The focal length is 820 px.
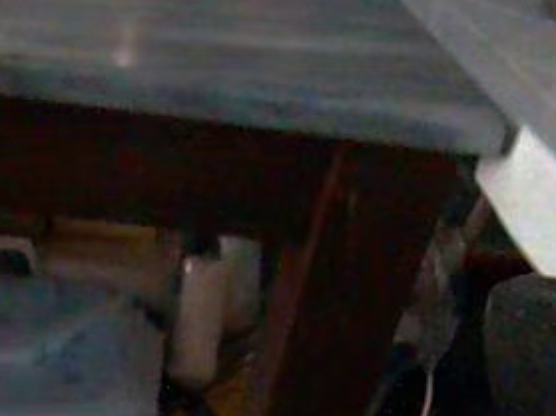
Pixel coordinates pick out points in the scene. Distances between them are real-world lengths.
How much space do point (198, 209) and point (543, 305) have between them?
0.987ft

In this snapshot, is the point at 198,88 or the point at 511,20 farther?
the point at 511,20

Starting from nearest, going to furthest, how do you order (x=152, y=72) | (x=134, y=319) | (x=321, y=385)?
(x=152, y=72) < (x=321, y=385) < (x=134, y=319)

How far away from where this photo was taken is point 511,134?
39.6 cm

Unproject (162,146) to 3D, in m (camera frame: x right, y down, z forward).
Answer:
(-0.052, -0.028, 0.360)

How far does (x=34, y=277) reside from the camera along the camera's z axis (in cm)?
89.9

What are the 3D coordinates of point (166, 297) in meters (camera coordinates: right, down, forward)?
(-0.131, 0.106, 0.937)

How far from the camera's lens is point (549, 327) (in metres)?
0.094

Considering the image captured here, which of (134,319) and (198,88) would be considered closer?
(198,88)

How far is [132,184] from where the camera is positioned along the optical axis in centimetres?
37.4

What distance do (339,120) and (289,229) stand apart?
0.230 ft

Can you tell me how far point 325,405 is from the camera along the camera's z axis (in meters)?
0.471

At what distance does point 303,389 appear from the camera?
46.3 centimetres

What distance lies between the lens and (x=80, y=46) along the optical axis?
1.155ft

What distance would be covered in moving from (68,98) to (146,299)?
61.8 centimetres

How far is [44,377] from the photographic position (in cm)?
81.1

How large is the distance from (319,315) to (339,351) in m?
0.029

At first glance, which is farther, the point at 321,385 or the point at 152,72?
the point at 321,385

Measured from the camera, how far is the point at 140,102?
0.342m

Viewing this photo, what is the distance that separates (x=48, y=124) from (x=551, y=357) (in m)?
0.291

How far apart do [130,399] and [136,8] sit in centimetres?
50.7

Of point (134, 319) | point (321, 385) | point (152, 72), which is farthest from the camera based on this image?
point (134, 319)

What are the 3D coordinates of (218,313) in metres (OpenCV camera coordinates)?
(-0.070, 0.123, 0.929)
